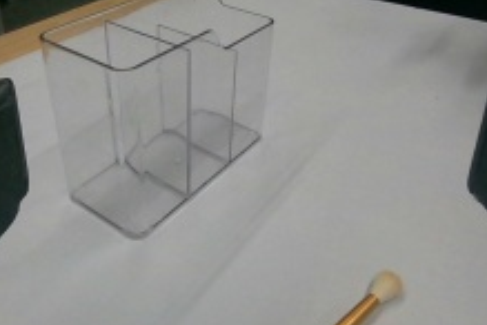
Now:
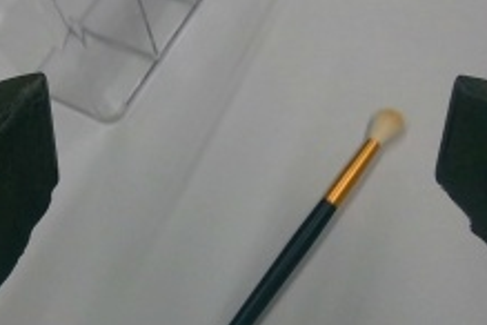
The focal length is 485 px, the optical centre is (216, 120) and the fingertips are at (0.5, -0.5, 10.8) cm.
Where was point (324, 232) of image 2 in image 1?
out of view
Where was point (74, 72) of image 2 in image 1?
[115, 192]
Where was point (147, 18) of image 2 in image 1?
[189, 164]
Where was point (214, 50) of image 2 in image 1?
[237, 203]
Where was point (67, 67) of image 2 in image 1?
[113, 182]
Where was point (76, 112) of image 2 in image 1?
[107, 224]
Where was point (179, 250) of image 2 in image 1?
out of view
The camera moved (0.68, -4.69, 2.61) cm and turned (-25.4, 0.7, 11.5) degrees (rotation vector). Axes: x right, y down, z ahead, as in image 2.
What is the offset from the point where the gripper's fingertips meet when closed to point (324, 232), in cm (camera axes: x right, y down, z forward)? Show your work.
Same point in image 1: out of view, so can't triangulate
Depth by eye ≈ 19.9 cm
Right of the camera = (x − centre x) × depth / focal length = (324 − 216) × 19.9 / 485 = 4.4 cm
Down from the camera = (y − centre y) × depth / focal length = (232 − 120) × 19.9 / 485 = 4.6 cm
Offset = (right, down, depth) − fingertips = (4.4, 4.6, 19.9) − (0.5, -0.5, 10.8) = (3.9, 5.1, 9.1) cm
Is that point where the fingertips would close? no
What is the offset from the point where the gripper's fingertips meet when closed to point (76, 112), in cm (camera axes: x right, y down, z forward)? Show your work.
Same point in image 1: (107, 224)
Lens distortion: small
With the camera's turn undone = (107, 224) rotated by (25.4, -0.7, -11.5) degrees = (102, 27)
Shift in y = 27 − 112 = -85 px
Pixels from centre = 27 − 120 = -93 px
Depth = (focal length × move down − pixels from centre × move ahead) / shift = (485 × (-4.69) − (-93) × 2.61) / (-85) = (-2274.65 − (-242.73)) / (-85) = -2031.92 / (-85) = 23.9 cm
Right of the camera = (x − centre x) × depth / focal length = (76 − 216) × 23.9 / 485 = -6.9 cm
Down from the camera = (y − centre y) × depth / focal length = (112 − 120) × 23.9 / 485 = -0.4 cm
Offset = (right, down, depth) − fingertips = (-6.9, -0.4, 23.9) − (0.5, -0.5, 10.8) = (-7.4, 0.1, 13.1) cm
Is that point where the fingertips would close? no
